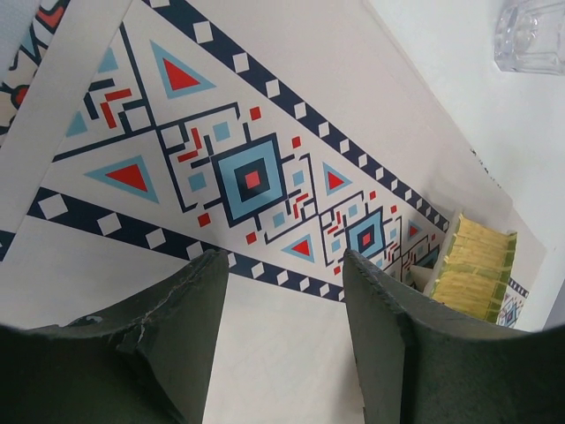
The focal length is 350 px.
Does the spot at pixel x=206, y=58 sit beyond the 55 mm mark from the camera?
yes
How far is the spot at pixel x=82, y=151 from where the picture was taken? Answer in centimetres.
11.3 cm
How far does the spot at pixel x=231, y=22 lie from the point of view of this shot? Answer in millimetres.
132 mm
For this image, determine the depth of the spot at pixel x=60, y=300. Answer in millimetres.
121 mm
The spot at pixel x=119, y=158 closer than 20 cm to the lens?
yes
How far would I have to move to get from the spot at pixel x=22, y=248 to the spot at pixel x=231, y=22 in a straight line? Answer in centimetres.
10.9 cm
